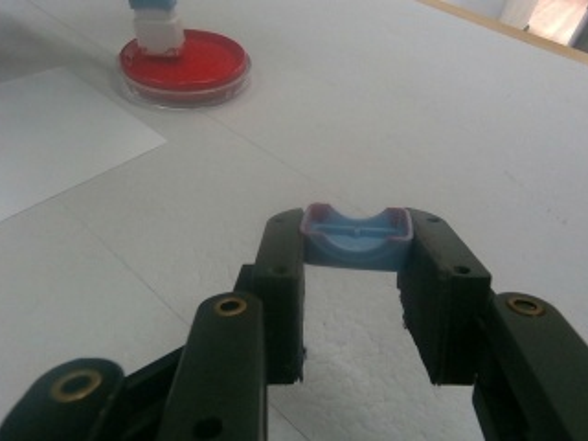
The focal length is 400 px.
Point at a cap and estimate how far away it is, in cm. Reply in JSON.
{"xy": [355, 239], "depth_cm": 8.2}
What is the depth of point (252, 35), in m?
0.310
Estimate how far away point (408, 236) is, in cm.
8.4
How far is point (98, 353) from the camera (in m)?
0.130
